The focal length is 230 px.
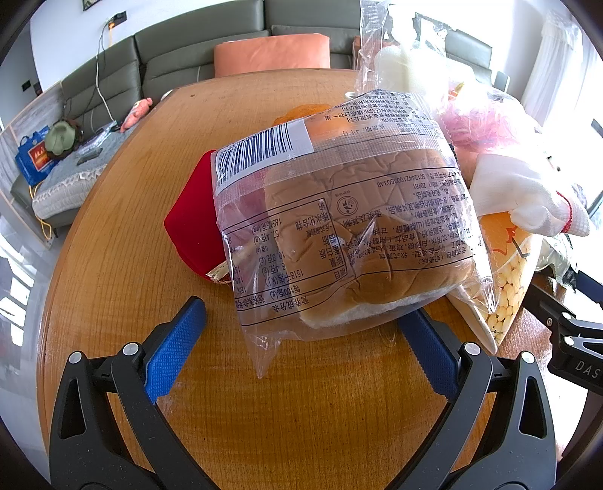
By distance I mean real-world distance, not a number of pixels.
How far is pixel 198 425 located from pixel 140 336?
59mm

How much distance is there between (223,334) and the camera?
104 millimetres

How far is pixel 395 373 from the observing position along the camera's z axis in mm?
92

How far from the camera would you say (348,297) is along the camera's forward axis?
70 millimetres

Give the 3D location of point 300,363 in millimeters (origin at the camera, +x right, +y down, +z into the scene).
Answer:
(-1, 57, 97)

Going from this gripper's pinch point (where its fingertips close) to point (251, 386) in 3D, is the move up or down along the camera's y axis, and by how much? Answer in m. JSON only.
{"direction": "down", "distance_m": 0.032}

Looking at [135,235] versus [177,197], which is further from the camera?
[177,197]

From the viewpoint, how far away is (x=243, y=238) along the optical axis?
0.078m

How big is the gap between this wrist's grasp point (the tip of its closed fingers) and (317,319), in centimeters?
6.0

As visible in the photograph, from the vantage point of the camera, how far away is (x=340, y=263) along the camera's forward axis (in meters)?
0.070

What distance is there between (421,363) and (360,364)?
30mm

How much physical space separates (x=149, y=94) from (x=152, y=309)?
137.8 cm

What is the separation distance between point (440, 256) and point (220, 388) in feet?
0.351

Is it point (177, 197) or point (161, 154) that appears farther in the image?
point (161, 154)

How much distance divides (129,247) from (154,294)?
50 millimetres

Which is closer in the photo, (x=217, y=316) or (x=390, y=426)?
(x=390, y=426)

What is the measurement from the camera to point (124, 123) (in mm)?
823

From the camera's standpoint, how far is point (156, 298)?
0.113m

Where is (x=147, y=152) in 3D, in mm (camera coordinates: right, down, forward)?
(-174, -98, 204)

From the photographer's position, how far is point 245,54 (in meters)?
0.779

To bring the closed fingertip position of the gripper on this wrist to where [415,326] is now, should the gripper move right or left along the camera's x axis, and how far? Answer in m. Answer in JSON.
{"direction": "right", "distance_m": 0.049}

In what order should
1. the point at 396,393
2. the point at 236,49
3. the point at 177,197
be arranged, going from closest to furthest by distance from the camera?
the point at 396,393 < the point at 177,197 < the point at 236,49

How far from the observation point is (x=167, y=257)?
0.425ft

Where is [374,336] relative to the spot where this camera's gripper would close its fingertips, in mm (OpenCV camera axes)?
(35, 12, -27)

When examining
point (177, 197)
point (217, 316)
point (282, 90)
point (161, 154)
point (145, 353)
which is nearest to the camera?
point (145, 353)

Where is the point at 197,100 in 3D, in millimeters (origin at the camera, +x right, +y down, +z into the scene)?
(-162, -215, 284)

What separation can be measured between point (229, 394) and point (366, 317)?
7.3cm
